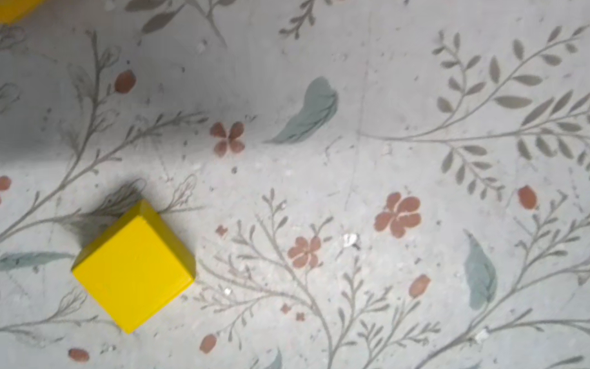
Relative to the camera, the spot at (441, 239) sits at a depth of 7.0 in.
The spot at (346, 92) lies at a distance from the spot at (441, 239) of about 2.6 in.
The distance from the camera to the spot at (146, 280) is 5.5 in.
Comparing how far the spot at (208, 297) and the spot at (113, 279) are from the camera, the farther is the spot at (208, 297).
